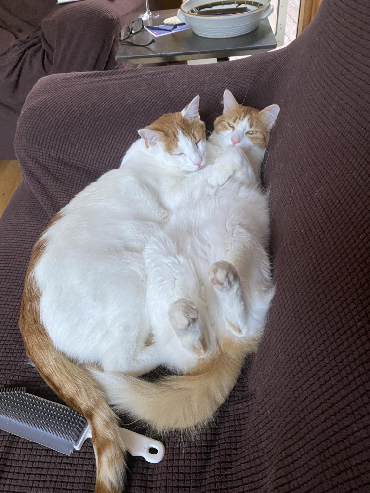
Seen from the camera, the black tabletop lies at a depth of 1.17 meters.
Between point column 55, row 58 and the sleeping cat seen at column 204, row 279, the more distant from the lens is point column 55, row 58.
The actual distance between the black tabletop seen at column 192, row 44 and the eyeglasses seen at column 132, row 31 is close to 0.26 meters.
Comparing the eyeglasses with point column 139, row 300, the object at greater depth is the eyeglasses.
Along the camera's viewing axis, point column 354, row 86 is 0.49 meters out.
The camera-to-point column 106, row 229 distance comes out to 0.68 meters.
